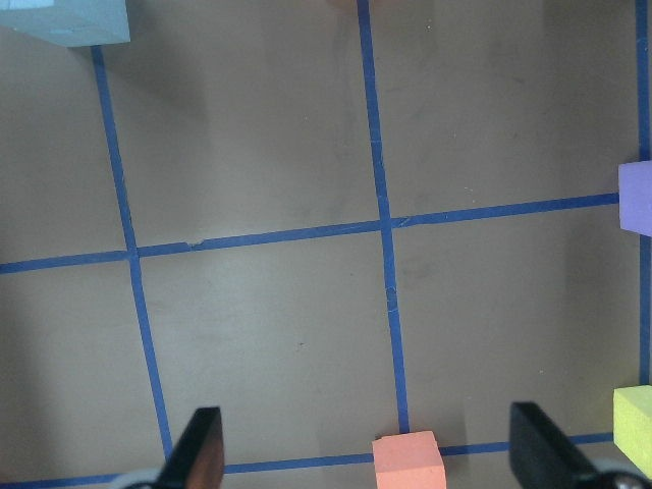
need the TCP aimed at the grid, camera frame up or down? Up.
How far should you strafe to line up with the grid? Roughly is fine. Spell it out. Right: four centimetres.
Tell me how far into the scene the grid sits, measured from the camera. Roughly is fine. Spell it out. Forty-four centimetres.
